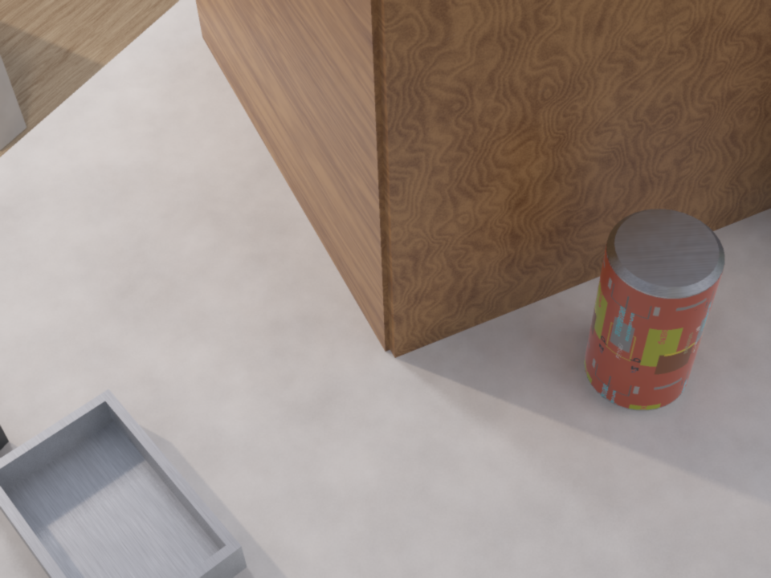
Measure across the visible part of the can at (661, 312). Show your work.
Actual span ≈ 6.4 cm
Edge pixels: (596, 292), (704, 326)
Span in the image = √((704 − 596)² + (326 − 292)²) = 113 px
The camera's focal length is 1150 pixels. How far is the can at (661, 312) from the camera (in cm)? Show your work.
Distance from the camera = focal length × actual span ÷ span in the image = 1150 × 6.4 ÷ 113 = 65.1 cm
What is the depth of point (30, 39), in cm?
222.4
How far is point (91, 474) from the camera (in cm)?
70.2
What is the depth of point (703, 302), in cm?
64.4
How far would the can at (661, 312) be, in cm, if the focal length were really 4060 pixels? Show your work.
Distance from the camera = focal length × actual span ÷ span in the image = 4060 × 6.4 ÷ 113 = 229.9 cm
